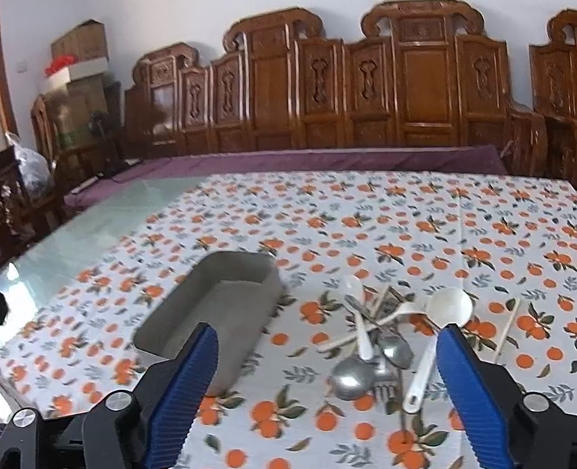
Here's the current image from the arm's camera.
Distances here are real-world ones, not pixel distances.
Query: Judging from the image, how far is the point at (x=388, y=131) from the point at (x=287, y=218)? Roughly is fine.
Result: Around 92 cm
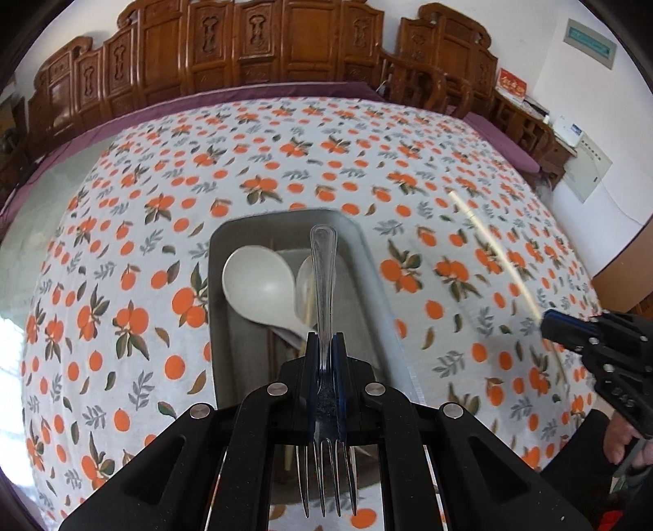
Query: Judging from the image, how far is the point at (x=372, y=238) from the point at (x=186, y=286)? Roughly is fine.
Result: Around 20 cm
